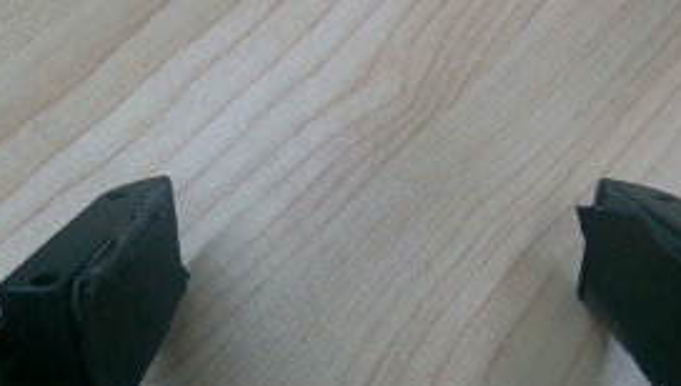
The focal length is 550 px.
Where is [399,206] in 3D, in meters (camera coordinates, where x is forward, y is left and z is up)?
(0.110, -0.012, -0.003)

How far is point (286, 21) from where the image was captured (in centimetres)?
13.3

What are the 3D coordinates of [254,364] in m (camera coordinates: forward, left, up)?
(0.095, 0.015, -0.030)

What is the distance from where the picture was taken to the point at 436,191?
0.365ft

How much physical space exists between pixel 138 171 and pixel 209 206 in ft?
0.06

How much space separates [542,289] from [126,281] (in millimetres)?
73

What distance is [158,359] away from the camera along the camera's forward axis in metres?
0.10

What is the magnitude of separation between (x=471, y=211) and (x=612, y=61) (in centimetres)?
5.4

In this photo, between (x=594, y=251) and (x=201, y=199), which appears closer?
(x=594, y=251)

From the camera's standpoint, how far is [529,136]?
0.386 ft

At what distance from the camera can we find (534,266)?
0.10 metres

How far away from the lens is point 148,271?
0.257ft

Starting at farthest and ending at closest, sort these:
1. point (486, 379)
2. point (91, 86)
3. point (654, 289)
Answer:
point (91, 86)
point (486, 379)
point (654, 289)

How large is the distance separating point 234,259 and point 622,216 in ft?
0.22

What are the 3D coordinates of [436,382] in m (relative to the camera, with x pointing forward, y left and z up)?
(0.094, -0.017, -0.033)

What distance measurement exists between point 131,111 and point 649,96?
0.12m

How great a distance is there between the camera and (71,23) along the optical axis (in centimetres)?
13.2

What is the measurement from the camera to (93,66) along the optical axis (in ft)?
0.41

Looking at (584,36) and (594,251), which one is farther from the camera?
(584,36)

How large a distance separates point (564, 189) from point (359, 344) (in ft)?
0.17

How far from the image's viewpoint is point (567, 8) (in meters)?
0.14

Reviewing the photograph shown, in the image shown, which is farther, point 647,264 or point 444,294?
point 444,294

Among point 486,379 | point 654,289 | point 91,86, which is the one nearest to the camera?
point 654,289
